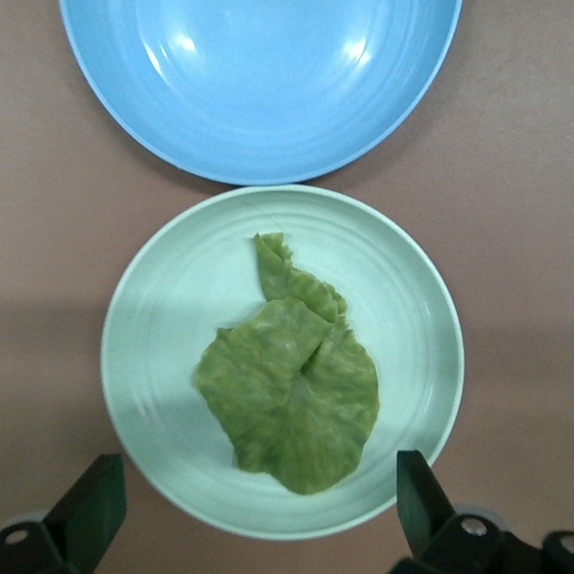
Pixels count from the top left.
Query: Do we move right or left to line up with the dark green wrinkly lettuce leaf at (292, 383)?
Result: right
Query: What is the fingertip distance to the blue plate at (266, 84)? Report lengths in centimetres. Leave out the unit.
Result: 18.8
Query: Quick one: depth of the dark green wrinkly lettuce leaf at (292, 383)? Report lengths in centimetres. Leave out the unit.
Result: 25.7
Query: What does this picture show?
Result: A green lettuce leaf lies on a pale green plate, with a blue dish next to it and black gripper fingers at the bottom edge.
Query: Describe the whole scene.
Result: Two round dishes sit on a plain brown surface, a shiny blue one at the top and a pale mint green one below it. A wrinkly green lettuce leaf rests on the mint green one, while the blue one looks empty where it can be seen. Two black gripper fingers reach in from the bottom corners.
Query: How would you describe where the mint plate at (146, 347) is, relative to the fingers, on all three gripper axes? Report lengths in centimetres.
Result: left: 7.1 / up: 1.5 / forward: 10.3
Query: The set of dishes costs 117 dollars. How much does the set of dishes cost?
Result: The set of dishes costs 117 dollars.
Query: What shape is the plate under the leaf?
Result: Round
